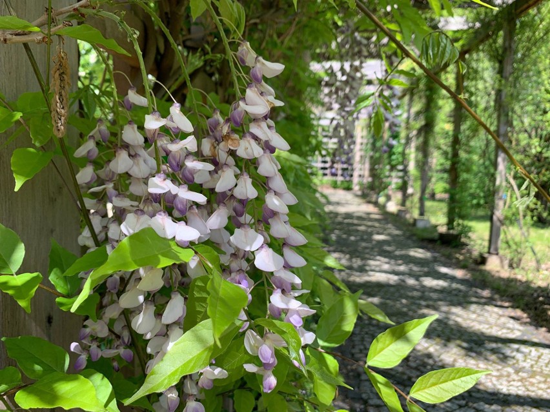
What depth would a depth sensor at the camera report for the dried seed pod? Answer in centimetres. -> 50.7 centimetres
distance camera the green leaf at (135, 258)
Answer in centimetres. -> 45.1 centimetres
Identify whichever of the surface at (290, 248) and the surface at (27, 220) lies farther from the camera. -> The surface at (27, 220)
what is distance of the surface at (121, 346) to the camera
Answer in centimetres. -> 62.8 centimetres
